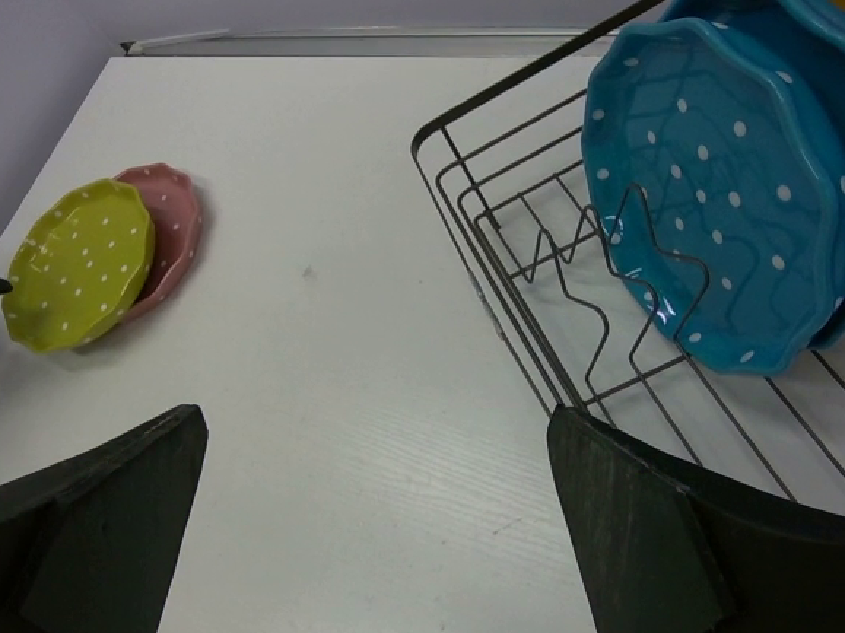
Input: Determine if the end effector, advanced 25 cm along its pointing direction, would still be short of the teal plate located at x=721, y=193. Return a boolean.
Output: False
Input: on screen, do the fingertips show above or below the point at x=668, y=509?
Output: Above
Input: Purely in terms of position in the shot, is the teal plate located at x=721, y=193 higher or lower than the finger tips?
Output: Higher
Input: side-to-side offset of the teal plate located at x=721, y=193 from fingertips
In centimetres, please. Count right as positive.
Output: +17.8
